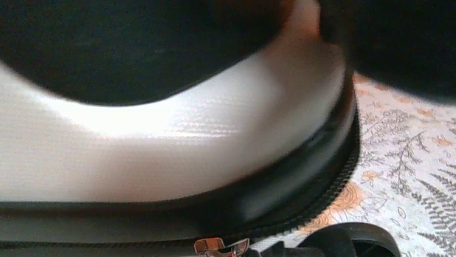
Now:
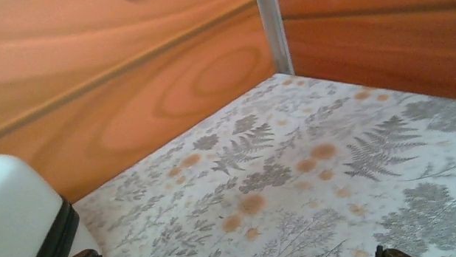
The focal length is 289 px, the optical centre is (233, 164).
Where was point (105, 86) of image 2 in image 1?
out of view
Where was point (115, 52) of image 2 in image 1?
out of view
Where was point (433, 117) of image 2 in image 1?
out of view
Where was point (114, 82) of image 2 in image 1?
out of view
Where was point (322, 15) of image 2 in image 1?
out of view
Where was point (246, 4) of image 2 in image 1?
out of view
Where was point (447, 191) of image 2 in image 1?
out of view
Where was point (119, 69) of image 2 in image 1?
out of view
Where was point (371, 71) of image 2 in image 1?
hidden
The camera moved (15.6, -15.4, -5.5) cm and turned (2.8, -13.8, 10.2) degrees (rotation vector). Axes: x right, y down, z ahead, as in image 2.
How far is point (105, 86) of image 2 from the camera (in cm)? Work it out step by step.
Match in image 1: out of view, so can't triangulate
Depth by eye ≈ 58.1 cm
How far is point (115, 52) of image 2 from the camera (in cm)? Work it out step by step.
Match in image 1: out of view, so can't triangulate
Depth by eye ≈ 56.6 cm
